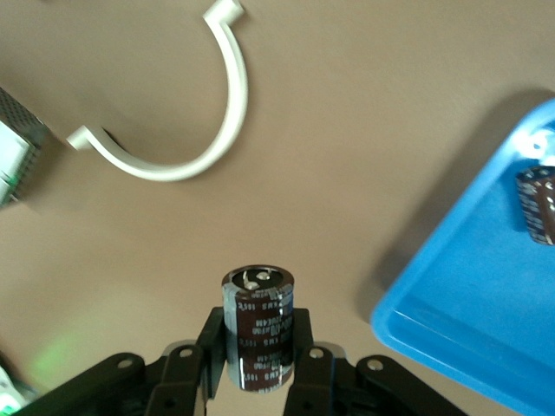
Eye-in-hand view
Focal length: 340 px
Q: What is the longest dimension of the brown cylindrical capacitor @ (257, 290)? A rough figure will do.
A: 5 centimetres
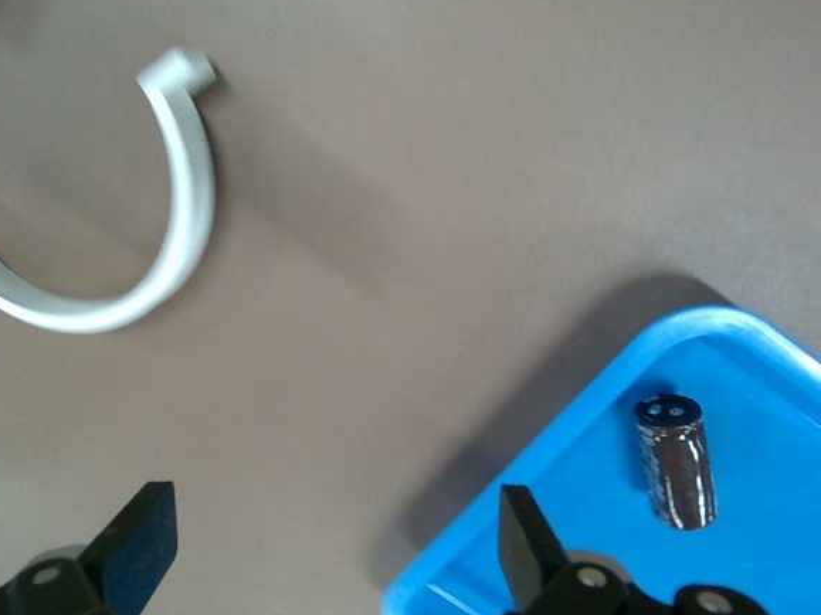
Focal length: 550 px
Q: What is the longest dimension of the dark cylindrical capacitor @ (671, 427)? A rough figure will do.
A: 7 centimetres
